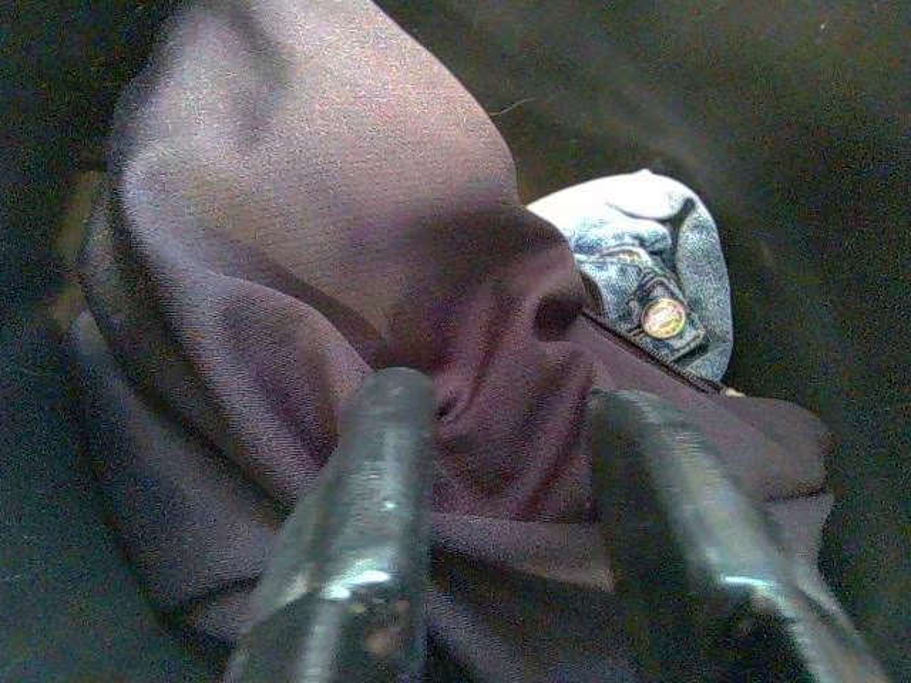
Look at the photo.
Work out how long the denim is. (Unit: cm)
10.4 cm.
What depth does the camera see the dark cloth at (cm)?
12.6 cm.
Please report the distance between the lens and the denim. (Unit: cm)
25.6 cm.
